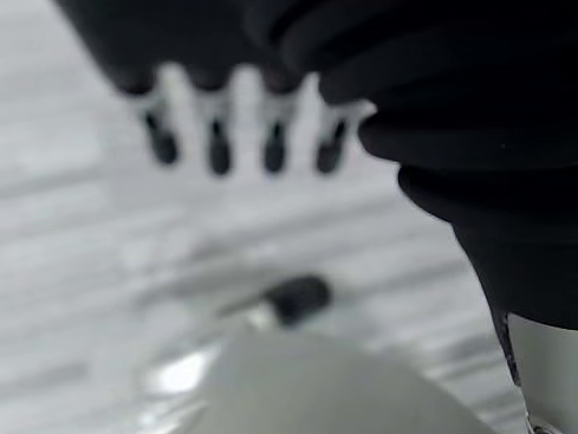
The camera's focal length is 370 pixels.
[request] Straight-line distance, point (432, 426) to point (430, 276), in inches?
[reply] Straight line: 18.9 inches.
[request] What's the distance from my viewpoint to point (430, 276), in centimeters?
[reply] About 58.4 centimeters.
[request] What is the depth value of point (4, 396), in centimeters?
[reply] It's roughly 46.3 centimeters from the lens.
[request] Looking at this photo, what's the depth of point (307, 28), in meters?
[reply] I'd estimate 0.075 meters.
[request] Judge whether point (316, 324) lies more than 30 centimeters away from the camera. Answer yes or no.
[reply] yes
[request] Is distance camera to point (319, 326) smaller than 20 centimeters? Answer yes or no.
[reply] no
